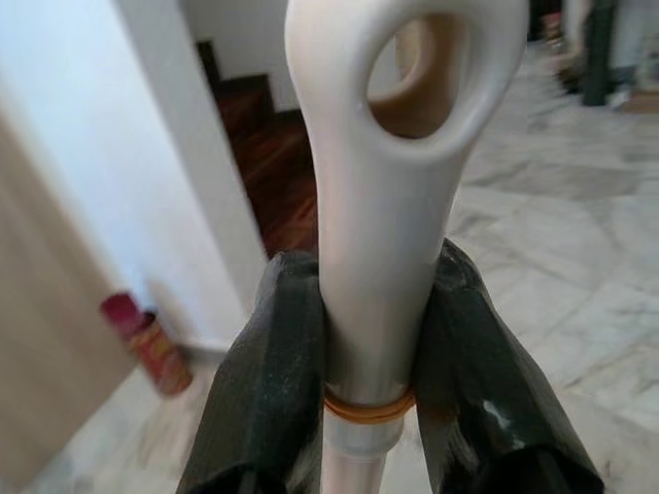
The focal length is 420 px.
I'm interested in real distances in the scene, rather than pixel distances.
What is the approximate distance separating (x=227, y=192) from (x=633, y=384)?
0.958 metres

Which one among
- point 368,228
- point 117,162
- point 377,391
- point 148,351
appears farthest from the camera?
point 148,351

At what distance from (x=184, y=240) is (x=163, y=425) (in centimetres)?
49.5

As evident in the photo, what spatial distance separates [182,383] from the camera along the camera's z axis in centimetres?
113.5

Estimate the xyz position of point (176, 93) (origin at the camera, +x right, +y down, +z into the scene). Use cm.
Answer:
(-30.4, -29.5, 80.4)

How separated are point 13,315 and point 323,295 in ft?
3.640

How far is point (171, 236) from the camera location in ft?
3.063

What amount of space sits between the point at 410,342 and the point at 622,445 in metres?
0.983

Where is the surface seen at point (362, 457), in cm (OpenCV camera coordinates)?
(0.8, 5.6, 11.0)

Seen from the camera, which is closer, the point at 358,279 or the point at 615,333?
the point at 358,279

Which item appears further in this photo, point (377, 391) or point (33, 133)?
point (33, 133)

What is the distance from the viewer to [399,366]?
0.082m

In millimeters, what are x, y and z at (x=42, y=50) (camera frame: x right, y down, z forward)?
(-542, -363, 777)

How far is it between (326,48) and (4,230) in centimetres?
108.0

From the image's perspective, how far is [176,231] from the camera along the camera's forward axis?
919 millimetres

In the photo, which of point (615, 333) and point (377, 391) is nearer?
point (377, 391)

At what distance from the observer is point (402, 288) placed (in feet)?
0.226

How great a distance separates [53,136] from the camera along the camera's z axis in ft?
2.888

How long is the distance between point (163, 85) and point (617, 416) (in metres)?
1.098

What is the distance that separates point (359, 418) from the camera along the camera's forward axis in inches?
3.55

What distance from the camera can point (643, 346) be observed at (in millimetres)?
942

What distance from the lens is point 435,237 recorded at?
6.7 cm

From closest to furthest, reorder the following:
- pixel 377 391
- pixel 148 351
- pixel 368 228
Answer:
pixel 368 228 < pixel 377 391 < pixel 148 351
